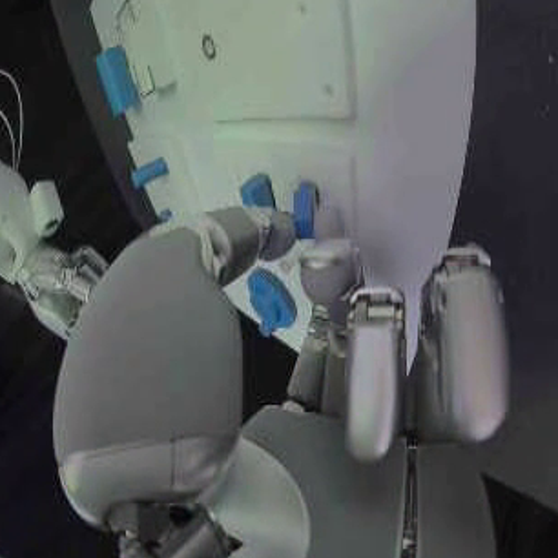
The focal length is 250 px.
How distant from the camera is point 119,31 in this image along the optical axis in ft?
0.579

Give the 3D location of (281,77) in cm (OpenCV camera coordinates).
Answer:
(0.2, -8.7, 11.7)

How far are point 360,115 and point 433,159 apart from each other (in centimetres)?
4.0

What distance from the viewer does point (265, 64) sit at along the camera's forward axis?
0.385ft

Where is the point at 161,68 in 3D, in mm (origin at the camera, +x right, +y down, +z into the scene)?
(-98, -141, 164)

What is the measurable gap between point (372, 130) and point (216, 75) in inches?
4.22

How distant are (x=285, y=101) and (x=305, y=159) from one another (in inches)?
1.21

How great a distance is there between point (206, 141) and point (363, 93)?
13.4 cm

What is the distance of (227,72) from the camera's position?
13.5cm

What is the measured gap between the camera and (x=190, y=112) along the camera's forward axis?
0.180 meters

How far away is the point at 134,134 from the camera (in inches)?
10.79

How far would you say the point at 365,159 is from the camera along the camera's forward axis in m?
0.121

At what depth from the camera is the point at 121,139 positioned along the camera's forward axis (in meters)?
0.310

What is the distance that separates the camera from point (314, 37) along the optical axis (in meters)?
0.095

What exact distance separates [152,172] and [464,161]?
0.869 ft

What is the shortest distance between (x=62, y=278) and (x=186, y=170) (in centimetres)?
18.8

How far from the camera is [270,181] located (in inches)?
6.61

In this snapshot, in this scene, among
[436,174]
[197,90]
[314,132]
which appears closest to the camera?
[436,174]

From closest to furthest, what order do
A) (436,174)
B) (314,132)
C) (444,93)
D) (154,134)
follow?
(444,93)
(436,174)
(314,132)
(154,134)

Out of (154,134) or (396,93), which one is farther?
(154,134)

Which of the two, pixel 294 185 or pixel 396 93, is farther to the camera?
pixel 294 185

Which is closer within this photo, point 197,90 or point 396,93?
point 396,93

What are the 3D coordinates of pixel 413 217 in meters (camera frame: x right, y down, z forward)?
(0.073, -0.026, 0.122)
